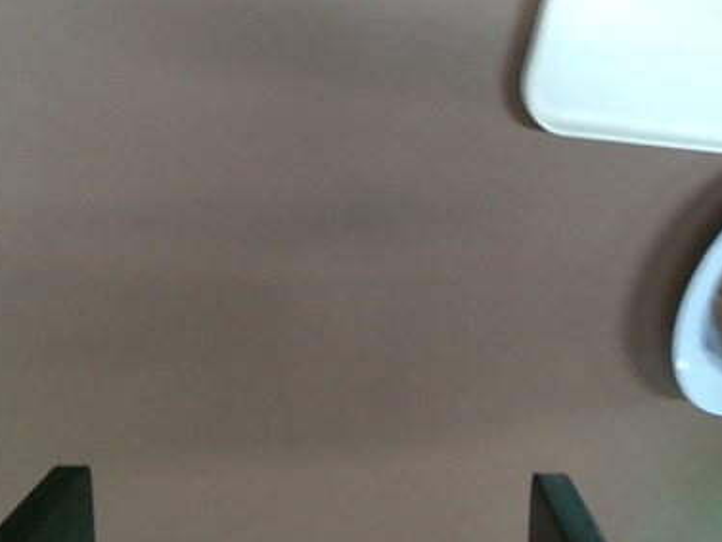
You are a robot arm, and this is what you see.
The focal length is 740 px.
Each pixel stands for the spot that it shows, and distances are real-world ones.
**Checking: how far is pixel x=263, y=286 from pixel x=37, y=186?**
I get 13.4 cm.

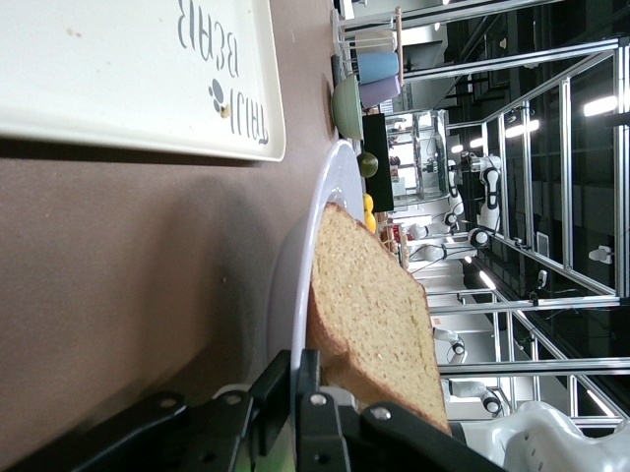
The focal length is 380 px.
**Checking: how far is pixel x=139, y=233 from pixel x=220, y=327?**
I get 7.7 cm.

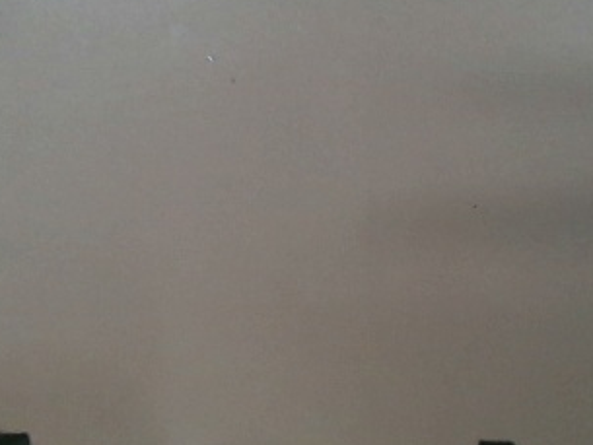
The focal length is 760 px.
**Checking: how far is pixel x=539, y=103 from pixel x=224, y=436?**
I get 37.3 cm.

